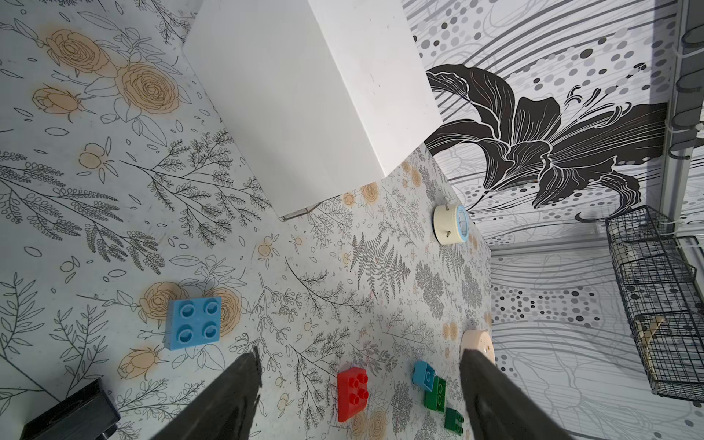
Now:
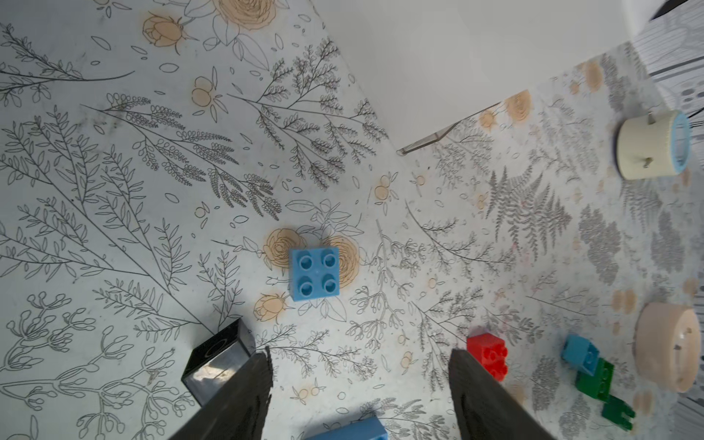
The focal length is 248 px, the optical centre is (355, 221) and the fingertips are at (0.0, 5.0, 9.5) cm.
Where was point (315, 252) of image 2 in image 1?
[198, 301]
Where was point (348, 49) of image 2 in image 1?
[240, 141]
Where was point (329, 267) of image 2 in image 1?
[211, 315]
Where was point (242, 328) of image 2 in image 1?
[101, 389]
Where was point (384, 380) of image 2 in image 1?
[260, 425]
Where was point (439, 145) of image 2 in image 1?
[313, 215]
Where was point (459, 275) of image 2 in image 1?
[330, 318]
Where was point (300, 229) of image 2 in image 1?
[183, 282]
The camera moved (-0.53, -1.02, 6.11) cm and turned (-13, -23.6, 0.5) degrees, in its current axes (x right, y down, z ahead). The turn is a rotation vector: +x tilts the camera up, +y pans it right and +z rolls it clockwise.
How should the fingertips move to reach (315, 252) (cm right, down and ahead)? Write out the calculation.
Match in image 1: (198, 301)
Lens distortion: small, but non-square pixels can throw off triangulation
Estimated depth ≈ 16.7 cm
Right of the camera = (x - centre x) × depth / focal length = (315 - 355) × 16.7 / 248 = -2.7 cm
Down from the camera = (y - centre y) × depth / focal length = (252 - 221) × 16.7 / 248 = 2.1 cm
From the fingertips = (right, down, depth) - fingertips = (-2.7, 2.1, 16.7) - (0.0, 5.0, 9.5) = (-2.7, -2.9, 7.2) cm
Between the fingers? no
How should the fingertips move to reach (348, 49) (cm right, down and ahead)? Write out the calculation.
Match in image 1: (240, 141)
Lens distortion: small, but non-square pixels can throw off triangulation
Estimated depth ≈ 18.3 cm
Right of the camera ≈ -0.5 cm
Down from the camera ≈ -11.9 cm
From the fingertips = (right, down, depth) - fingertips = (-0.5, -11.9, 18.3) - (0.0, 5.0, 9.5) = (-0.5, -16.9, 8.8) cm
Between the fingers? no
